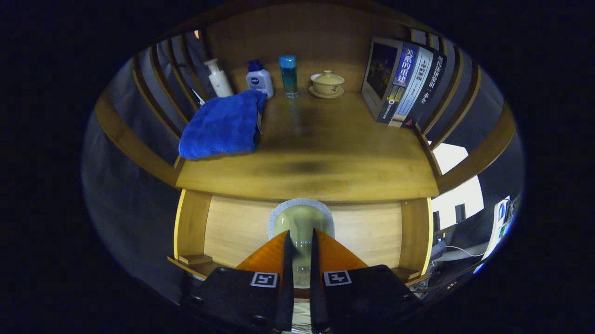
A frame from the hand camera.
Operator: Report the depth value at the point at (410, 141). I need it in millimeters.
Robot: about 280 millimeters
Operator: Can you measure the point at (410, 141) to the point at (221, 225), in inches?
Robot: about 20.1 inches
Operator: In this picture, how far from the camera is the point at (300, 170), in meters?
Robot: about 0.257 meters
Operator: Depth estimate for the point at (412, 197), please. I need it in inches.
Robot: about 8.7 inches
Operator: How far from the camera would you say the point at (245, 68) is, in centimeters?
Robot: about 31.2 centimeters
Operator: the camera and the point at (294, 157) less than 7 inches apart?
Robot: no
